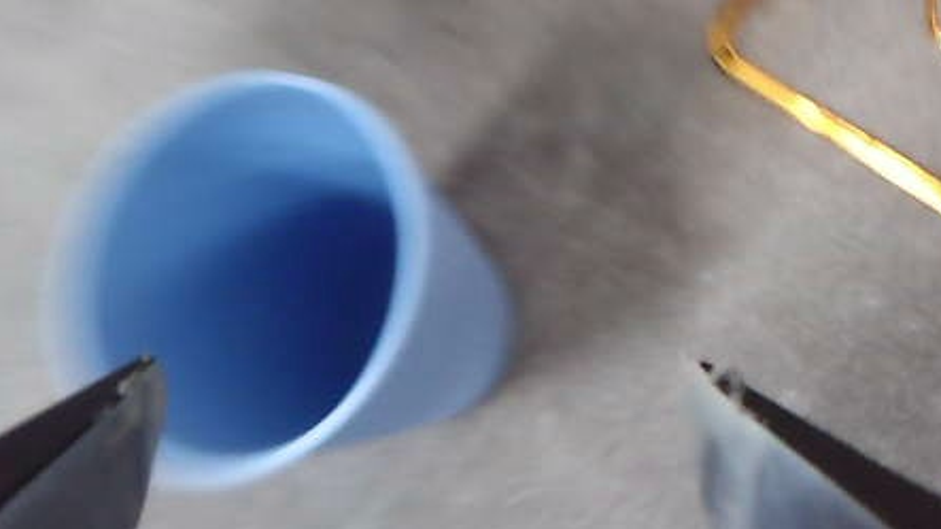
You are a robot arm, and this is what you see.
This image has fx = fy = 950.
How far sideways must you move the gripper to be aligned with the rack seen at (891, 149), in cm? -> right: 12.1 cm
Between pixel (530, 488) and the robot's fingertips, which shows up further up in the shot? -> the robot's fingertips
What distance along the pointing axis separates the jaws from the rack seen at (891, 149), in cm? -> 12.8 cm
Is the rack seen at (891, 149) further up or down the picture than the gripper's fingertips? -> up
